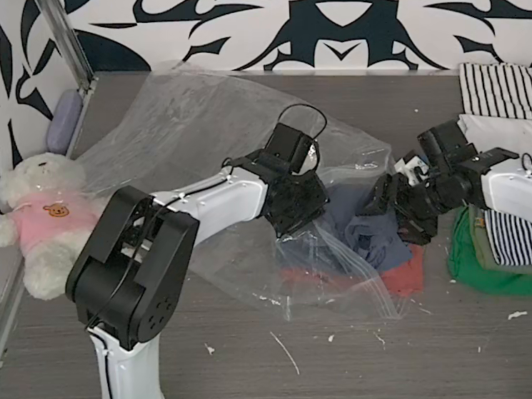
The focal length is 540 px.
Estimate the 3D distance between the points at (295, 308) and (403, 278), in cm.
19.1
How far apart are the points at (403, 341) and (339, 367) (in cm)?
11.0
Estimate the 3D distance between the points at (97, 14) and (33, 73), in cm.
17.7
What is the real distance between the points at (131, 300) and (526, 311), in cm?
65.6
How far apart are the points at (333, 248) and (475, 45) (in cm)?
60.3
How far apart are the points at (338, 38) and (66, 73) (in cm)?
61.7
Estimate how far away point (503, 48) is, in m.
1.22
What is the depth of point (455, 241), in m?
0.95
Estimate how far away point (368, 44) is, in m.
1.22
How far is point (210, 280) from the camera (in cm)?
85.6
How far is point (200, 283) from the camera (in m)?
0.87
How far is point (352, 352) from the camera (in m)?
0.85
